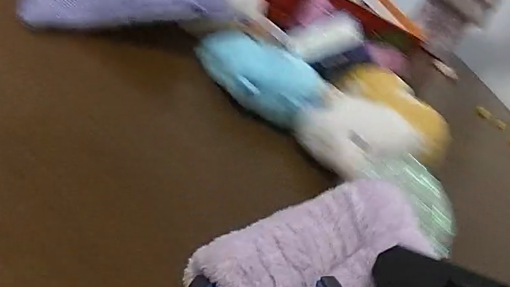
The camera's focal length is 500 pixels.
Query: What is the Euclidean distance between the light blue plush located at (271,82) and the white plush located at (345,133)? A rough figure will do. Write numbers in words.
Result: six centimetres
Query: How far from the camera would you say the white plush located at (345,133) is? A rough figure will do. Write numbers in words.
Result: thirty-one centimetres
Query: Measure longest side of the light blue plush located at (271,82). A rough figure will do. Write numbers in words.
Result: nine centimetres
